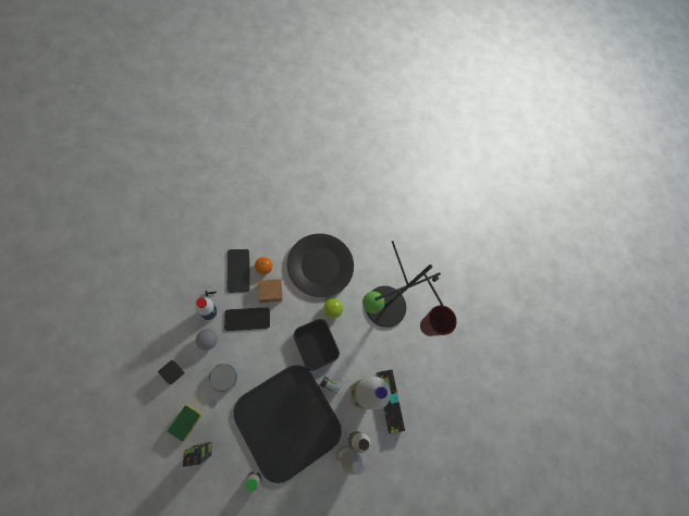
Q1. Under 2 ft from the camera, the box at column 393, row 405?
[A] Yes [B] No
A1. [B] No

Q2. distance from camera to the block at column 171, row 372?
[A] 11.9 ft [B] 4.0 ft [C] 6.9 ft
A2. [B] 4.0 ft

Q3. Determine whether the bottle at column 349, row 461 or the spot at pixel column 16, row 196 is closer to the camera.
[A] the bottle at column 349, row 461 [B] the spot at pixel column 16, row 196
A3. [A] the bottle at column 349, row 461

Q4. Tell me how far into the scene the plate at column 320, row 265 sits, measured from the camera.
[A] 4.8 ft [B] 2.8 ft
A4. [A] 4.8 ft

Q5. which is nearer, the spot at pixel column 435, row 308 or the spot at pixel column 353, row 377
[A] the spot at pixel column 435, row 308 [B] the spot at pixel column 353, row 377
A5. [A] the spot at pixel column 435, row 308

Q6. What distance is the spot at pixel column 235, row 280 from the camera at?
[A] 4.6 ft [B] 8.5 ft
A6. [A] 4.6 ft

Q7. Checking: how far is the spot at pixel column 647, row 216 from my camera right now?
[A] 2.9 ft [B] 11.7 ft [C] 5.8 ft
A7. [C] 5.8 ft

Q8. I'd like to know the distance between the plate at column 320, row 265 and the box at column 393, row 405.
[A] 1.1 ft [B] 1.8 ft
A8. [B] 1.8 ft

